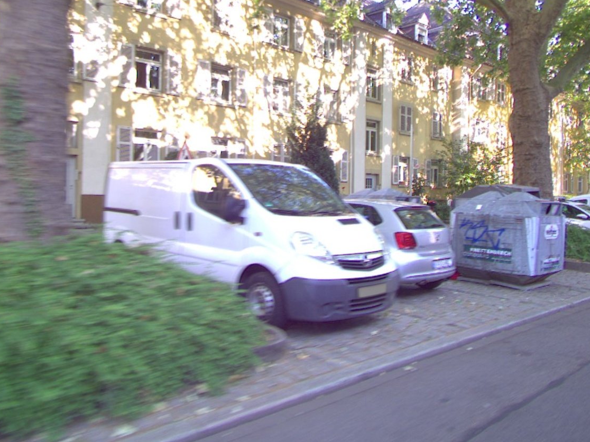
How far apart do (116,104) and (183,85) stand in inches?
118

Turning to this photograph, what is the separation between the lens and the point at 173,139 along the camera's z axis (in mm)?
19524

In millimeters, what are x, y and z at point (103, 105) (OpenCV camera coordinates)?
(-6575, -3832, 17329)

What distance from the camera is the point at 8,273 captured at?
392 centimetres

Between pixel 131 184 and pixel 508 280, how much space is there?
662 centimetres

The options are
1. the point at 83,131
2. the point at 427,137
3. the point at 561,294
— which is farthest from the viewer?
the point at 427,137

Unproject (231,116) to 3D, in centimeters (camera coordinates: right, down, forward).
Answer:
(-266, -421, 2159)

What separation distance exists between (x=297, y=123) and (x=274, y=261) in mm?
16377

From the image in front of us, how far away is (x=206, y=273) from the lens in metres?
6.46

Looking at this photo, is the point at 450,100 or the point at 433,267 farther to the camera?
the point at 450,100

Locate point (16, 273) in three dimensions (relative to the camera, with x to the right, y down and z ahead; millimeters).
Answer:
(-2243, 410, 4041)

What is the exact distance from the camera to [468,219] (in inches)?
391

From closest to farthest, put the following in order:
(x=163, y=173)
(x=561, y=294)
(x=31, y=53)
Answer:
(x=31, y=53) < (x=163, y=173) < (x=561, y=294)

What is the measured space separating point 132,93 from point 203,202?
1320 centimetres

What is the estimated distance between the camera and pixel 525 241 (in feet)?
30.4

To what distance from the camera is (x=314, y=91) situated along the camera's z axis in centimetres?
2082

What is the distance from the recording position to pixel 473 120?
35.3 metres

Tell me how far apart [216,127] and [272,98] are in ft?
22.3

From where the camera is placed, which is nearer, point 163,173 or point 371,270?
point 371,270

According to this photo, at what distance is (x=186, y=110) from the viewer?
787 inches

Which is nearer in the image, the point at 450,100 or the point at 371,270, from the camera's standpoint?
the point at 371,270

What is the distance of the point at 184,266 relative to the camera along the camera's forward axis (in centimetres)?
555

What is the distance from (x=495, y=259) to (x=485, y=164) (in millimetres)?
23134
